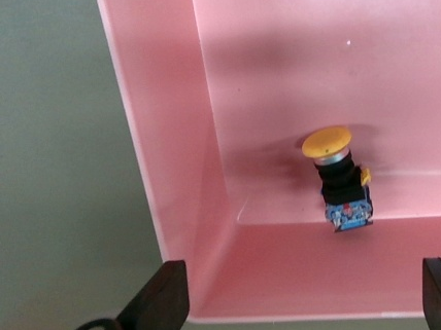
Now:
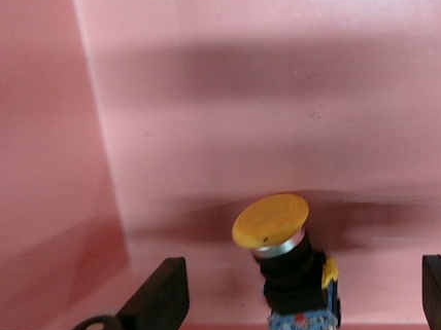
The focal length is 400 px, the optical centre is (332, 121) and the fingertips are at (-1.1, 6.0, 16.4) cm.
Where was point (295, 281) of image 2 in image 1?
[343, 181]
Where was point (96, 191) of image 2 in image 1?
[207, 134]
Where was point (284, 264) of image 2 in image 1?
[335, 170]
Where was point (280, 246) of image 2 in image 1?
[333, 157]
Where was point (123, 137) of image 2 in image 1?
[222, 93]
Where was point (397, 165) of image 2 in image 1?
[408, 108]
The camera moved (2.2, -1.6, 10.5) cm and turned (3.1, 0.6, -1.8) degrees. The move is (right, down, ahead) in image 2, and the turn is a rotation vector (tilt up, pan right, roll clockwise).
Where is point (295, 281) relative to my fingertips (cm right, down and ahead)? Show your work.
In image 1: (343, 181)
Lens distortion: small
Without the rotation = (343, 181) rotated by (-3.1, -0.6, 1.8) degrees = (337, 204)
Parallax in y = 204 - 281 = -77 px
Pixels from centre = 204 - 121 = 83 px
Depth = (focal length * move down - pixels from centre * move ahead) / parallax = (400 * (-1.6) - 83 * 10.5) / (-77) = (-640 - 871.5) / (-77) = -1511.5 / (-77) = 19.6 cm
Right of the camera = (x - centre x) * depth / focal length = (295 - 332) * 19.6 / 400 = -1.8 cm
Down from the camera = (y - centre y) * depth / focal length = (281 - 121) * 19.6 / 400 = 7.8 cm
Offset = (right, down, depth) - fingertips = (-1.8, 7.8, 19.6) - (-1.1, 6.0, 16.4) = (-0.7, 1.8, 3.2) cm
Is that point where the fingertips would close? no
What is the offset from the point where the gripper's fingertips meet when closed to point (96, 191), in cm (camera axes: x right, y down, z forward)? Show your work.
In image 1: (207, 134)
Lens distortion: small
Without the rotation = (207, 134) rotated by (-3.1, -0.6, 1.8) degrees = (201, 152)
Parallax in x = 201 - 96 = 105 px
Pixels from centre = 201 - 332 = -131 px
Depth = (focal length * move right - pixels from centre * move ahead) / parallax = (400 * 2.2 - (-131) * 10.5) / 105 = (880 - (-1375.5)) / 105 = 2255.5 / 105 = 21.5 cm
Right of the camera = (x - centre x) * depth / focal length = (96 - 332) * 21.5 / 400 = -12.7 cm
Down from the camera = (y - centre y) * depth / focal length = (191 - 121) * 21.5 / 400 = 3.8 cm
Offset = (right, down, depth) - fingertips = (-12.7, 3.8, 21.5) - (-1.1, 6.0, 16.4) = (-11.6, -2.2, 5.1) cm
Is that point where the fingertips would close? no
